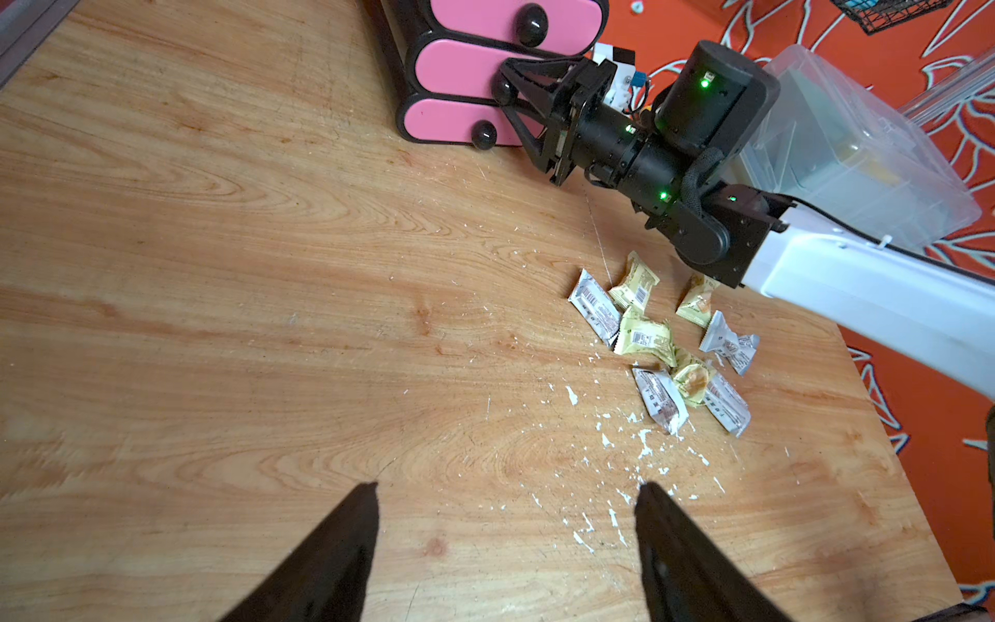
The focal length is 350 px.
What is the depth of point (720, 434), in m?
0.413
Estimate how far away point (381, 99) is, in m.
0.403
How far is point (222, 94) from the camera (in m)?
0.324
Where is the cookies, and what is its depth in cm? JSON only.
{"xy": [644, 337], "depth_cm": 39.3}
